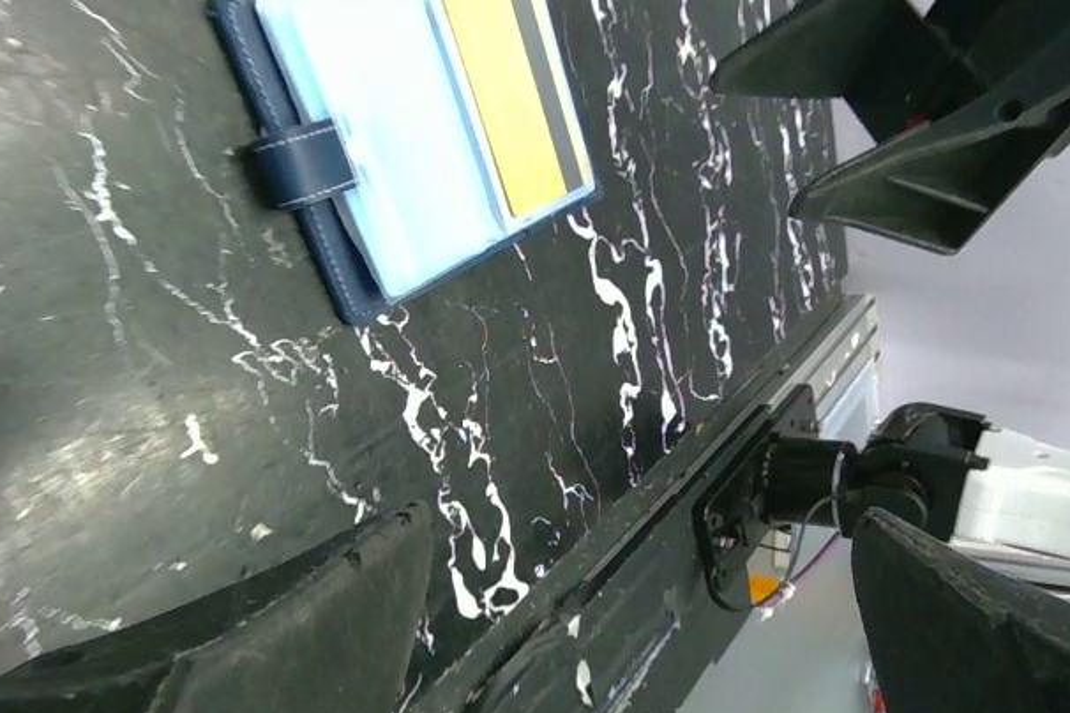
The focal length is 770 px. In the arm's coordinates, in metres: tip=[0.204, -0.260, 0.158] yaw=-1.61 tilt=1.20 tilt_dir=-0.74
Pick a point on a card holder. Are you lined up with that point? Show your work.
Card holder: pixel (366, 168)
Spot straight below the gripper: (215, 468)
Gap right in the image ≈ 0.044 m
Gap up in the image ≈ 0.095 m
Image right, in the arm's axes = (cos(yaw), sin(yaw)) = (cos(-1.61), sin(-1.61)) = (-0.039, -0.999)
Image up, in the arm's axes = (-sin(yaw), cos(yaw)) = (0.999, -0.039)
Move = gap right × image right + gap up × image up = 0.044 × (-0.039, -0.999) + 0.095 × (0.999, -0.039) = (0.093, -0.048) m
Target = tip + move = (0.204, -0.260) + (0.093, -0.048) = (0.297, -0.308) m
Length of the move = √(0.093² + (-0.048)²) = 0.105 m
Lined up (within 0.02 m)? 0.105 ≥ 0.02, so no
